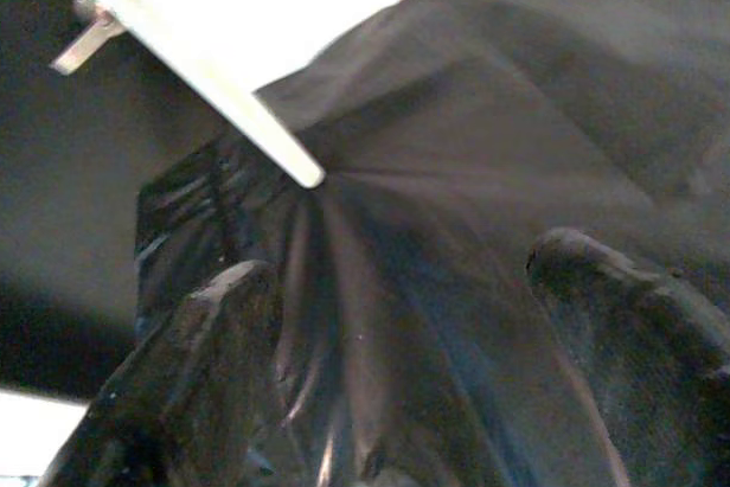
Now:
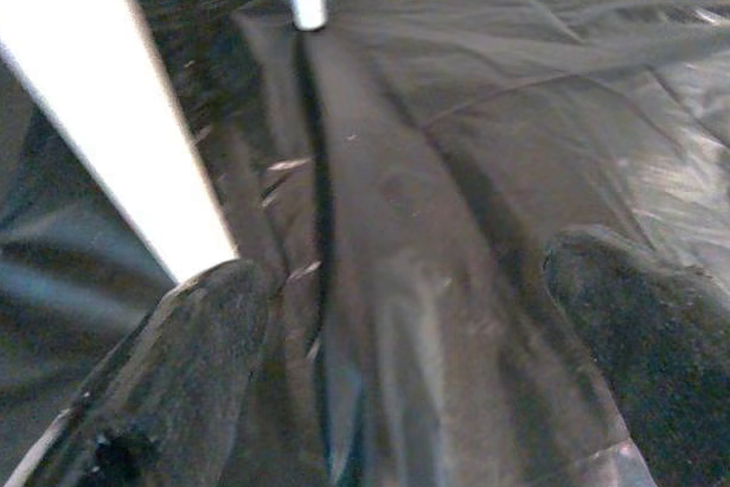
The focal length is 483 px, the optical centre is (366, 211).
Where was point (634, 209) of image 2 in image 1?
hidden
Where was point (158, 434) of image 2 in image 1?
on the gripper
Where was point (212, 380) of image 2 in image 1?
on the gripper
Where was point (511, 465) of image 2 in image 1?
out of view
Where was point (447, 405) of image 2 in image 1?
out of view
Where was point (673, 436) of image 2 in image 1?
on the gripper
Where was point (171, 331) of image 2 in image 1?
on the gripper
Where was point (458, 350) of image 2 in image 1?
out of view
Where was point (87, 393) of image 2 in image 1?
on the gripper
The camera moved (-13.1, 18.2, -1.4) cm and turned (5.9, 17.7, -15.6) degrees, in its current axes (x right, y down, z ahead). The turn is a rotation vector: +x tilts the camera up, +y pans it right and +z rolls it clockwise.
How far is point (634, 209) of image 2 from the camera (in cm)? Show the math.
In image 1: hidden, so can't triangulate
Estimated depth ~ 30.5 cm
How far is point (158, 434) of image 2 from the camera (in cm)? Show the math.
In image 1: it moves with the camera, so can't triangulate
Estimated depth ~ 6.1 cm
